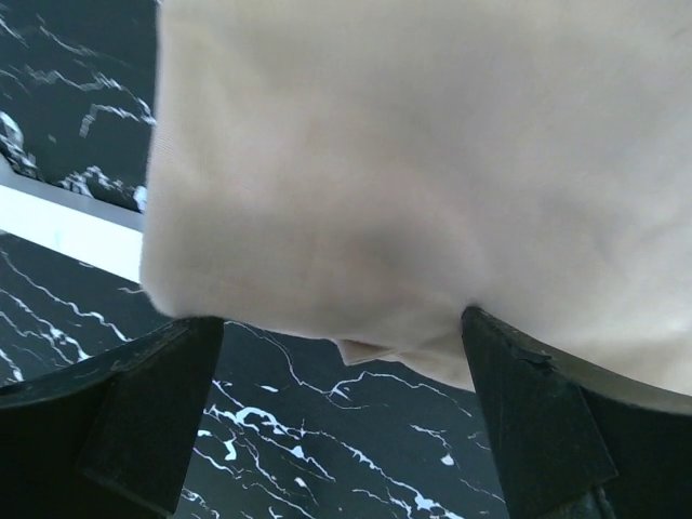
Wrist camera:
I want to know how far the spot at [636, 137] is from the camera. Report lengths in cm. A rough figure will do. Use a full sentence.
From where the picture was taken, the spot at [636, 137] is about 12 centimetres away.
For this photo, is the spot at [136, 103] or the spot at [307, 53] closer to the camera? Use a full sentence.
Comparing how far the spot at [136, 103] and the spot at [307, 53] are from the camera, the nearer is the spot at [307, 53].
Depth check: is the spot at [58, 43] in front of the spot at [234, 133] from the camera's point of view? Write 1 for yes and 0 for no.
0
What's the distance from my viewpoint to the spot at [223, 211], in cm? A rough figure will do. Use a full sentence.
The spot at [223, 211] sits 15 centimetres from the camera.
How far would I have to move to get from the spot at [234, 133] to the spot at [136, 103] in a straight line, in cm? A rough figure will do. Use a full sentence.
Measured point to point, the spot at [234, 133] and the spot at [136, 103] are 9 centimetres apart.
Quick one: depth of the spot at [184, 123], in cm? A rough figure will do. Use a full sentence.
In this image, the depth of the spot at [184, 123] is roughly 15 centimetres.
